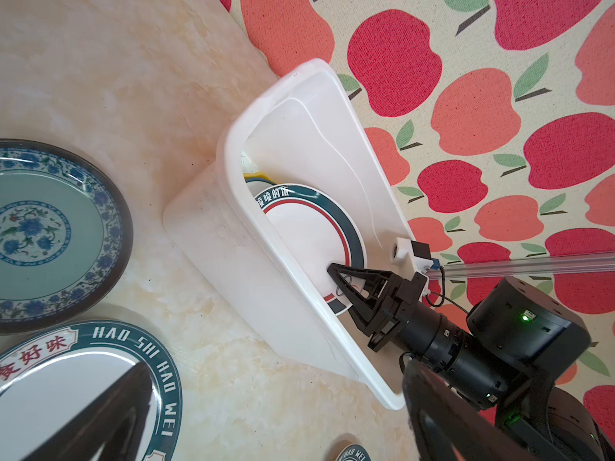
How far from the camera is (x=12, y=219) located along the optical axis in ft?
0.625

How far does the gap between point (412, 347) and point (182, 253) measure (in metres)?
0.286

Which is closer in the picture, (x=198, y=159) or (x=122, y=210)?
(x=122, y=210)

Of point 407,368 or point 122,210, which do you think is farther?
point 122,210

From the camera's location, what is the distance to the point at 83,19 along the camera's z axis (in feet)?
0.843

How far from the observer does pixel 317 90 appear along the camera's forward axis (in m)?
0.314

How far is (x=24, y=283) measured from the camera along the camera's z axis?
19.1 cm

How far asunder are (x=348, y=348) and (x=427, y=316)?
4.55 inches

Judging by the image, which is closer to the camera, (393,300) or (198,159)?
(393,300)

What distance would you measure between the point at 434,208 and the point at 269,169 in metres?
0.541

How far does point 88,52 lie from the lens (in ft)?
0.841

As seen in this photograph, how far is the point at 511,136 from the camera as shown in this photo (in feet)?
1.867

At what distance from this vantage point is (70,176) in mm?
221

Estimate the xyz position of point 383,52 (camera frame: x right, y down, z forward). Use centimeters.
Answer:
(13.1, -29.5, 47.0)

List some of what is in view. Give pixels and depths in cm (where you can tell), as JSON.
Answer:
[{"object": "blue flowered plate", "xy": [22, 235], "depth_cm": 19.4}, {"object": "red ring", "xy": [313, 235]}]

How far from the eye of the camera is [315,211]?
1.289ft

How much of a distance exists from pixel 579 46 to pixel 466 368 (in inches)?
19.23

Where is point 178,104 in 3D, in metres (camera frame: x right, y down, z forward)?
(-0.179, -0.163, 0.334)
